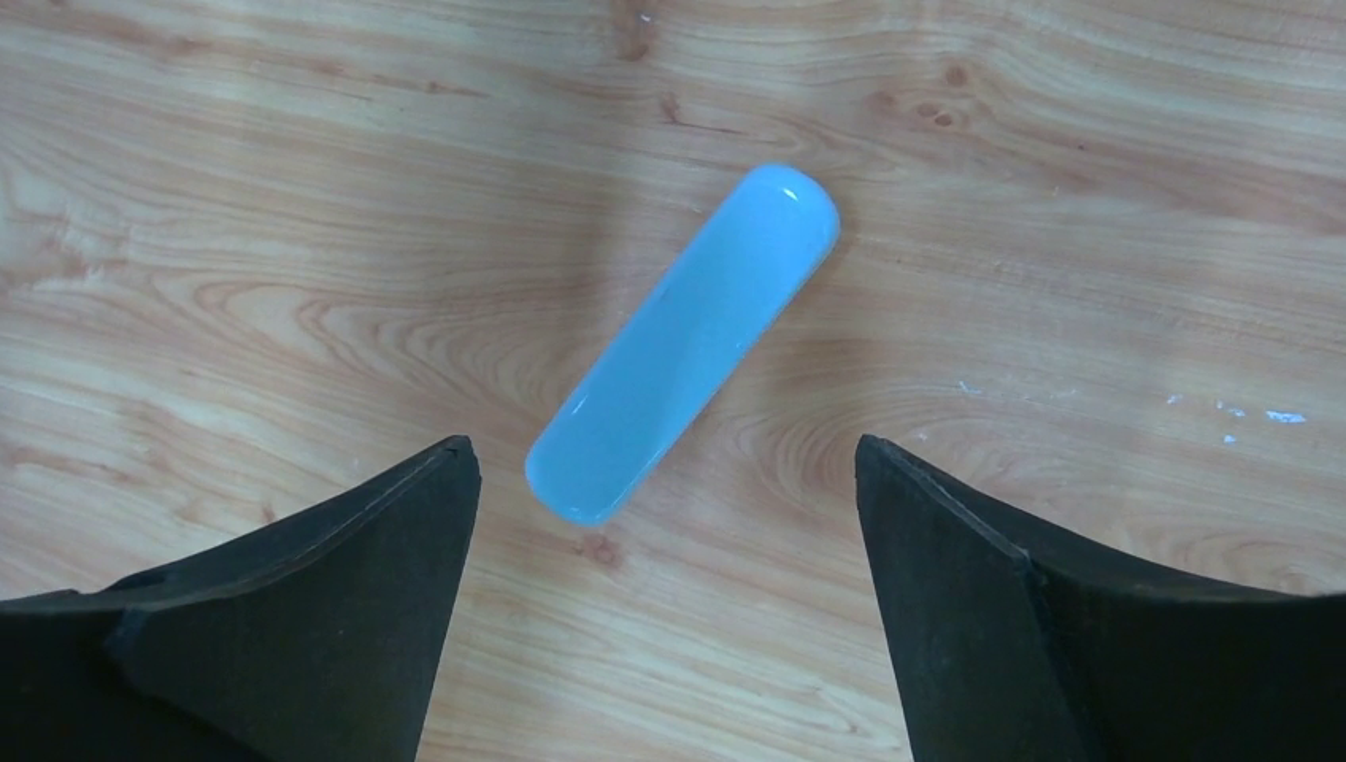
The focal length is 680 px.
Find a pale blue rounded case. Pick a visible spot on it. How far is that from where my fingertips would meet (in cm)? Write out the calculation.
Where the fingertips would meet: at (638, 460), depth ~ 14.9 cm
Pale blue rounded case: at (683, 342), depth ~ 16.5 cm
Forward = object depth - fingertip depth = 16.5 - 14.9 = 1.6 cm
Right of the fingertips ~ 1.0 cm
Down from the fingertips ~ -2.6 cm
Total distance = sqrt(forward**2 + right**2 + down**2) = sqrt(1.6**2 + 1.0**2 + (-2.6)**2) = 3.2 cm
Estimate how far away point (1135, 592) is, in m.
0.066
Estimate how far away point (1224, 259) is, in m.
0.176
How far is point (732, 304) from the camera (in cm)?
16.3
